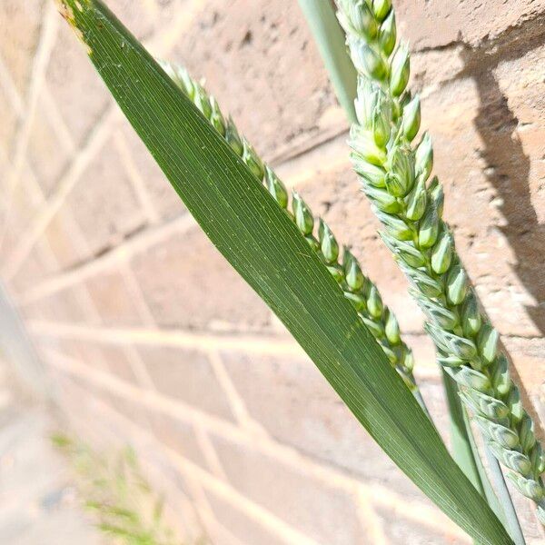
I'd like the distance from the camera to the weathered brick @ column 484, row 196. (Unit: cm) Format: JSON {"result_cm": 21.8}
please estimate depth for the red brick @ column 317, row 417
(Unit: cm) Format: JSON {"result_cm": 35.0}
Measure the straight-line distance from the red brick @ column 317, row 417 to the weathered brick @ column 484, row 196. (Unit: cm) Format: JSON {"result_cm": 15.5}
